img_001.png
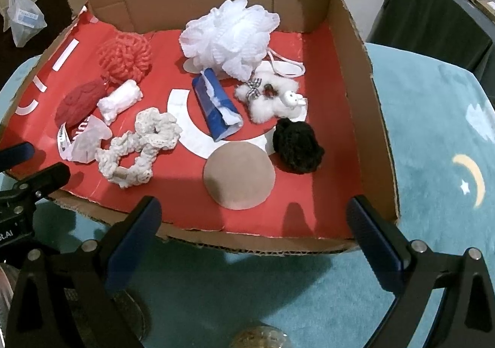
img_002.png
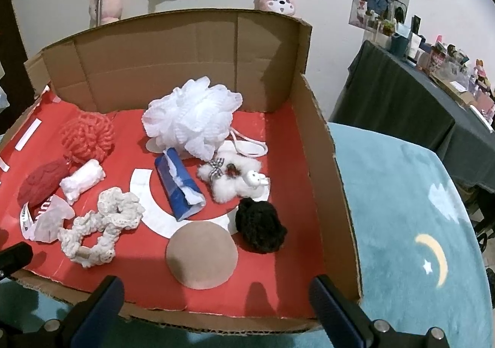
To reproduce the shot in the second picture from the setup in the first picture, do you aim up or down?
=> Up.
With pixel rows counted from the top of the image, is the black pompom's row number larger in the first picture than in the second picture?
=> No.
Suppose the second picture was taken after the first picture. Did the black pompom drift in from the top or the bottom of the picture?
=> The top.
